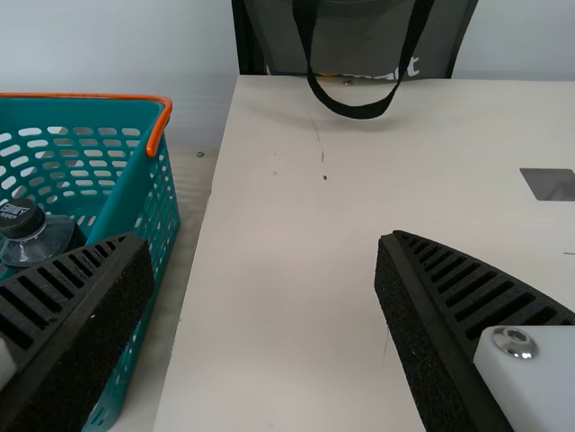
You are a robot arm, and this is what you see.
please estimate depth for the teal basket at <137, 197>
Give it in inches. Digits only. 13.7
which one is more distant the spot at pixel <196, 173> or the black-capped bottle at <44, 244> spot at pixel <196, 173>
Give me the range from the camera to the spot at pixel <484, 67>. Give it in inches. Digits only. 28.4
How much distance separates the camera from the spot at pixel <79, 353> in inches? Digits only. 3.0
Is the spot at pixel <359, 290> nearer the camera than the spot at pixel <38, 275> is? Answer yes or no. No
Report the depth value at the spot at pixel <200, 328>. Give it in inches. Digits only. 11.4
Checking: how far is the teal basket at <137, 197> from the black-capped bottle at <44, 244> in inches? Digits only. 4.2
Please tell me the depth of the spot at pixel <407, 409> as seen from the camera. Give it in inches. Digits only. 9.9
